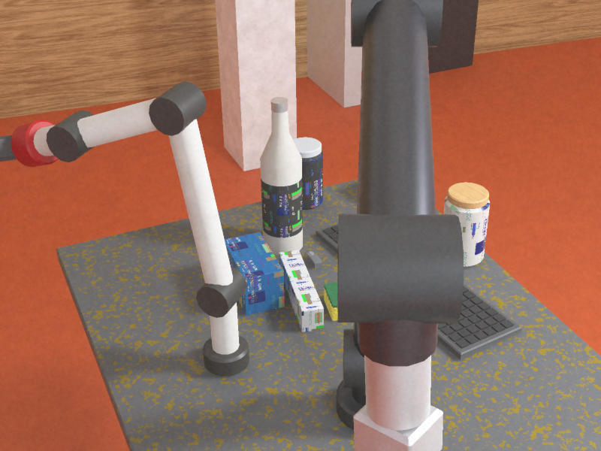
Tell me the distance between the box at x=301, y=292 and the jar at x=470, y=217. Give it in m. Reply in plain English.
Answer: Straight line: 0.33 metres.
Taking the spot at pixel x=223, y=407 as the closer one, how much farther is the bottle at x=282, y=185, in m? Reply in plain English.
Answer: It's 0.26 metres farther away.
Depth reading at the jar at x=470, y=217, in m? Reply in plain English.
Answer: Depth: 1.59 metres.
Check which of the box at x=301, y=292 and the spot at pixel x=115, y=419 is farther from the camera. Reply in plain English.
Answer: The spot at pixel x=115, y=419 is the more distant one.
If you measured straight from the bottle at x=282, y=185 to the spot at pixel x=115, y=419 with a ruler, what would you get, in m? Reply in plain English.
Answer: Around 1.33 metres, point to point.
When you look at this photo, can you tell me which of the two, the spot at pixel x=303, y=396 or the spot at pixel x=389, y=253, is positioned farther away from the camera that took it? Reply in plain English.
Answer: That would be the spot at pixel x=303, y=396.
